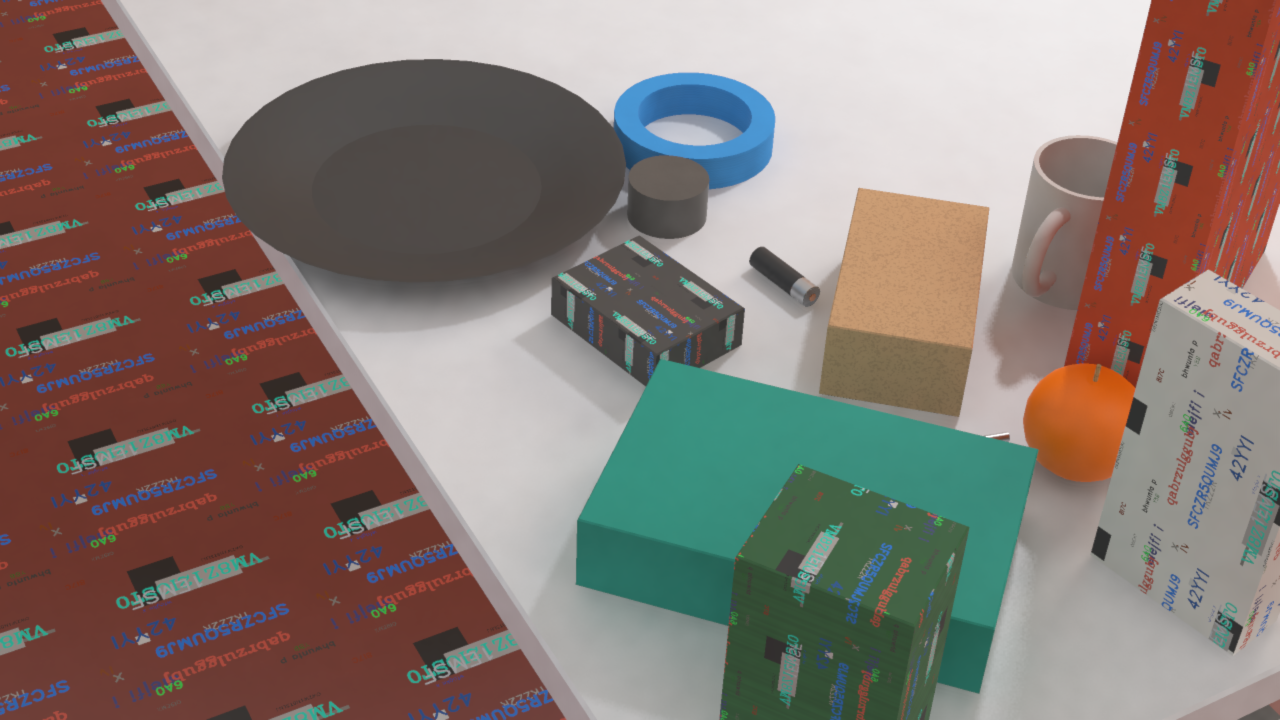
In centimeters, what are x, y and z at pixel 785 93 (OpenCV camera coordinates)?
(10.2, -18.7, 129.3)

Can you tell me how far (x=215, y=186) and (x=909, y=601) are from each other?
1766 millimetres

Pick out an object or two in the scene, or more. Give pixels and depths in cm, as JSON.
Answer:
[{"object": "cylinder", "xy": [667, 196], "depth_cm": 113.9}, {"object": "box", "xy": [646, 309], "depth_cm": 105.1}]

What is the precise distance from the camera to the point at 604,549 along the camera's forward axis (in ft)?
2.95

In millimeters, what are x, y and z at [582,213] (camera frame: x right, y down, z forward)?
(-36, -91, 1142)

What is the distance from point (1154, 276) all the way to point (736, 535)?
26.5cm

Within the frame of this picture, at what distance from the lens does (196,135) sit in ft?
4.11

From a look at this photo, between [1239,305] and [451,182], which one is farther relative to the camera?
[451,182]

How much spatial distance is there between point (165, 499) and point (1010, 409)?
3.687 ft

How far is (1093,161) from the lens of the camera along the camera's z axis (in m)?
1.12

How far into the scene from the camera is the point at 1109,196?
0.94 metres

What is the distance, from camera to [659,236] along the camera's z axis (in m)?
1.15

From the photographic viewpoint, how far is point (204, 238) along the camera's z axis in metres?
2.26

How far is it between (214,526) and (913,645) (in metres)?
1.27

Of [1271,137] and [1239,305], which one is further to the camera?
[1271,137]

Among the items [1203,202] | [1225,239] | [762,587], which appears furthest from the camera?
[1225,239]

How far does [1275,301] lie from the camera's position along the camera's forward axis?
44.35 inches

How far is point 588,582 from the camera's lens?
0.92m
